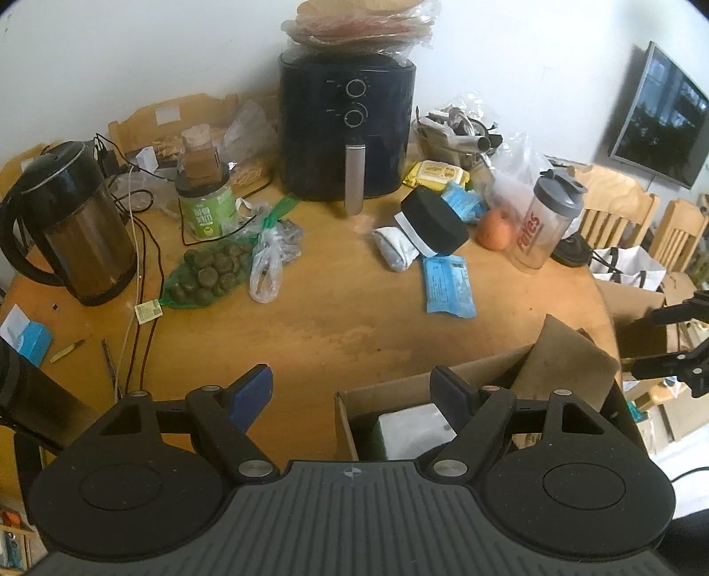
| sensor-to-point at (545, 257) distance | 510mm |
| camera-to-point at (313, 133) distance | 499mm |
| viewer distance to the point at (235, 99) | 706mm |
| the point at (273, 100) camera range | 674mm |
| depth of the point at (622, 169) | 1006mm |
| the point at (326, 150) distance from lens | 520mm |
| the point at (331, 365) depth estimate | 416mm |
